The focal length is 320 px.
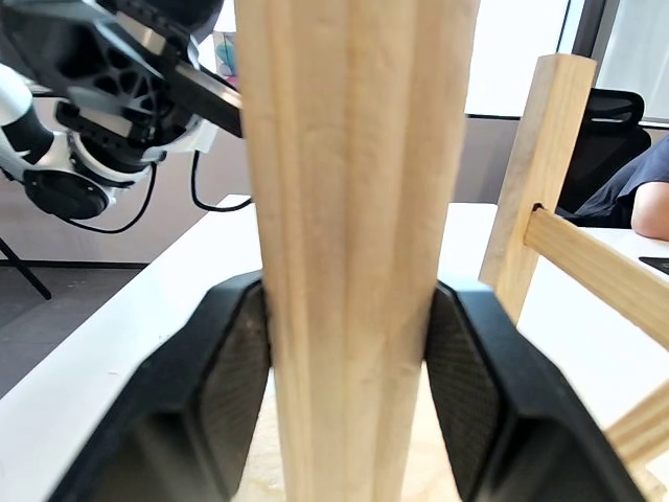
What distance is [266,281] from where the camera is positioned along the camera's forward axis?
0.264ft

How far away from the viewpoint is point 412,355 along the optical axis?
8.5 centimetres

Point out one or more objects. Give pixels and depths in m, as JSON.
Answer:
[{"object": "leg", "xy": [356, 209], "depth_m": 0.068}]

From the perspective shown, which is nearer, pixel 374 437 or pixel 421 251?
pixel 421 251

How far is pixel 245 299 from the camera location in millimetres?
73

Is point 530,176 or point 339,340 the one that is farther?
point 530,176

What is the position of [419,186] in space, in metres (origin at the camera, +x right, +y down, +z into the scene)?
(0.017, -0.017, 0.069)

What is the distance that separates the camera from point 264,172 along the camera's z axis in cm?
6.9

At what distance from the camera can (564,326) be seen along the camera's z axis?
362mm

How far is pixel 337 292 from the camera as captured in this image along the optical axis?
7.5 cm

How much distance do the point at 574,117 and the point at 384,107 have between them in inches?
8.68

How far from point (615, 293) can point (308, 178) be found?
19.1cm

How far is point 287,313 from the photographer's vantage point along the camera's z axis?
80 mm

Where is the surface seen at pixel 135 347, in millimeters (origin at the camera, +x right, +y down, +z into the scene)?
(-193, 78, 298)

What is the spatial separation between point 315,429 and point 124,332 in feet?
1.008

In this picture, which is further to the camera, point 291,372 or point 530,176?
point 530,176

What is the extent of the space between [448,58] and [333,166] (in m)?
0.030

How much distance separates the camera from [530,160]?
0.211 metres
